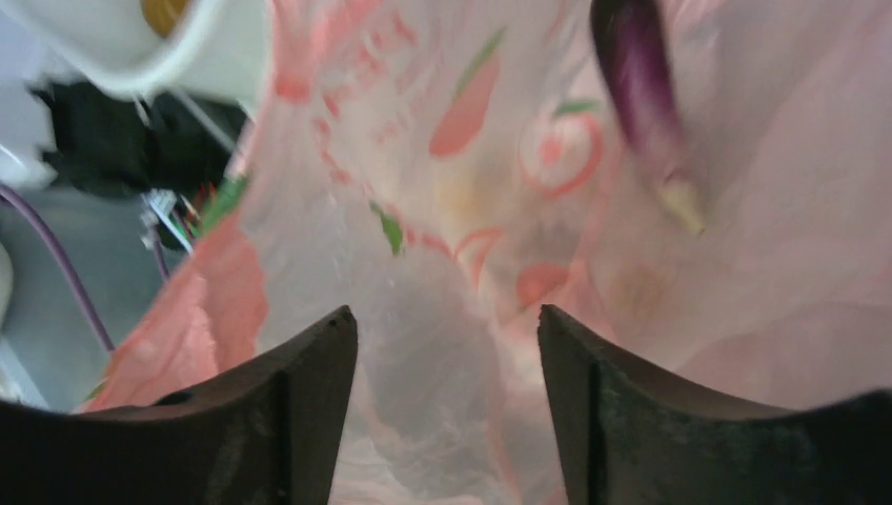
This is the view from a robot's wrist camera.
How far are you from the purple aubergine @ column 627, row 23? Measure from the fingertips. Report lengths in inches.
Roughly 9.6 inches.
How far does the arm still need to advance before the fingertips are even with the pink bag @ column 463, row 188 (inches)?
That'd be 7.7 inches.
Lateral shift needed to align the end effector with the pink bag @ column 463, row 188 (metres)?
Close to 0.011 metres right.
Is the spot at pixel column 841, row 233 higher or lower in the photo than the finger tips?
The spot at pixel column 841, row 233 is higher in the photo.
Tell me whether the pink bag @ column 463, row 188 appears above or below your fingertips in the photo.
In the photo, the pink bag @ column 463, row 188 is above the fingertips.
